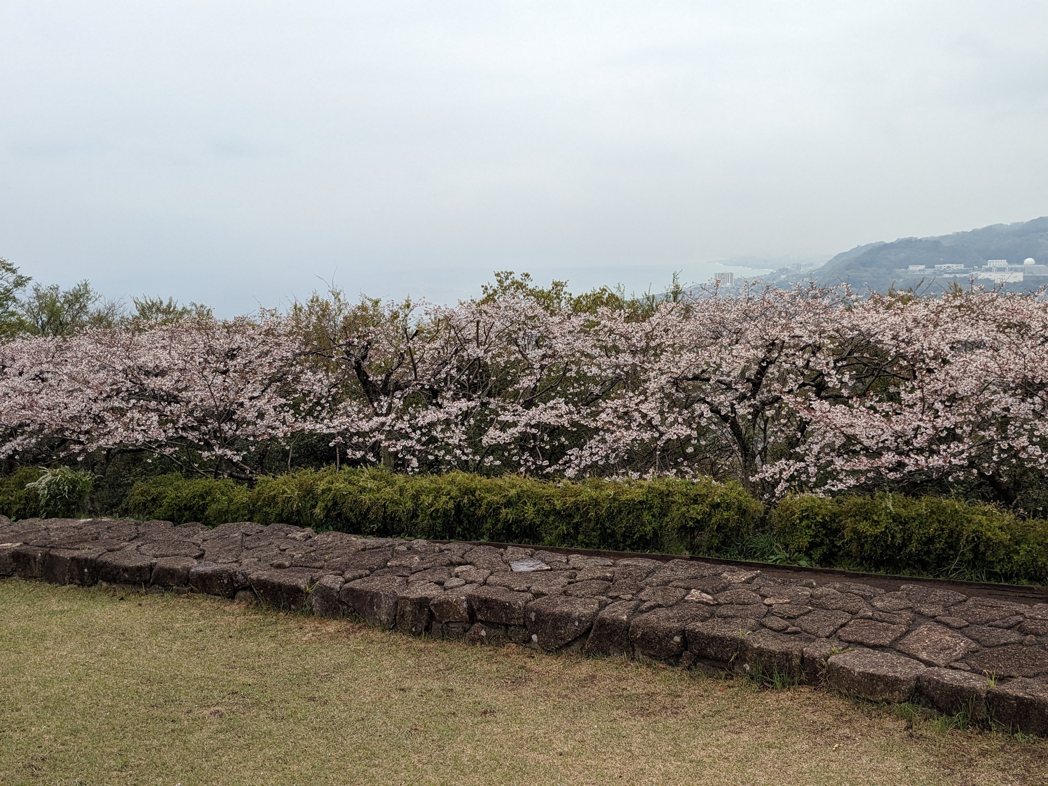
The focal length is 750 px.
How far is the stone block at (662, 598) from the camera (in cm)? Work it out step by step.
Edge pixels: (639, 599), (684, 589)
True span ~ 30.7 cm
Apparent span = sqrt((684 - 639)**2 + (599 - 589)**2) = 46 px
Depth = focal length * true span / apparent span = 750 * 30.7 / 46 = 500.5 cm
